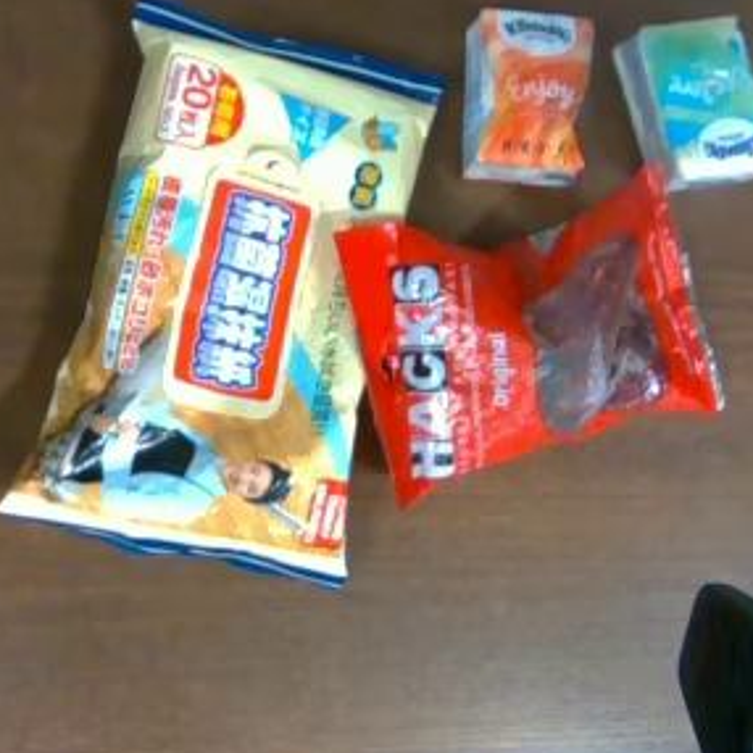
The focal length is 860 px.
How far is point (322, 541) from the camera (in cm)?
32.9
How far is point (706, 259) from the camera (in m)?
0.406
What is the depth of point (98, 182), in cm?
37.3
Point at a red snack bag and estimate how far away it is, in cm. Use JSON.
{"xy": [535, 338], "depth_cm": 34.8}
